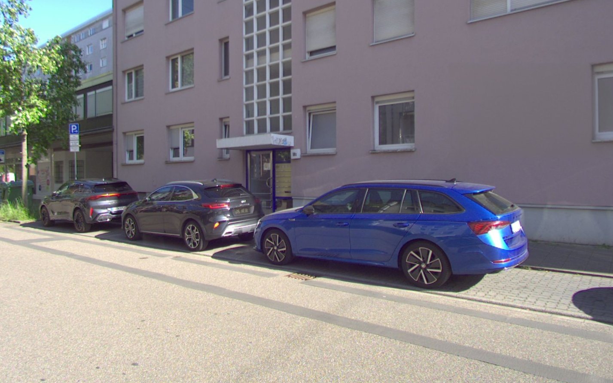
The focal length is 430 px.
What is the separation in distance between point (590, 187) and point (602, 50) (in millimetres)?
2531

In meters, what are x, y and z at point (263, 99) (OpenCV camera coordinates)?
(-1.56, -3.21, 15.18)

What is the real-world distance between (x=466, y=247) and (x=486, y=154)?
15.2 ft

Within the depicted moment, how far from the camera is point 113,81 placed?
62.0ft

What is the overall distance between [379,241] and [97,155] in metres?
26.0

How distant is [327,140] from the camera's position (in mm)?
12675

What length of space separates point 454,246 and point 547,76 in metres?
5.47

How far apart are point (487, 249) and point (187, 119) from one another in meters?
12.6

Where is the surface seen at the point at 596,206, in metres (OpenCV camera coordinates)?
(5.45, 0.27, 8.78)

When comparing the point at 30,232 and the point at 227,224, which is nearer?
the point at 227,224

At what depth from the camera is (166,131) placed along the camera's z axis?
16.8 m

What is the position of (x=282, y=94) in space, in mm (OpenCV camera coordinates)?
(-926, -3538, 15878)

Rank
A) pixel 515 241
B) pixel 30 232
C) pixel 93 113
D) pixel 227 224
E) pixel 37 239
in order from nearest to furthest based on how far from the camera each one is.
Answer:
pixel 515 241, pixel 227 224, pixel 37 239, pixel 30 232, pixel 93 113

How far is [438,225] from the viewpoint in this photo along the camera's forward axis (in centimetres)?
606

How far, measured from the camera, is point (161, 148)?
16.9m

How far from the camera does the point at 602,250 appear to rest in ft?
27.6

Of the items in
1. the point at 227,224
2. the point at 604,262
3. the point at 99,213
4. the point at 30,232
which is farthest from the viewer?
the point at 30,232

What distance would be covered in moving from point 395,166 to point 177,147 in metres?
9.27

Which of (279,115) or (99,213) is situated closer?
(99,213)

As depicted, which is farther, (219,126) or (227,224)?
(219,126)

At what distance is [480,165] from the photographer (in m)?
9.92

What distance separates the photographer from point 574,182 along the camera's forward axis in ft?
29.4

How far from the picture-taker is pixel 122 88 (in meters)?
18.7
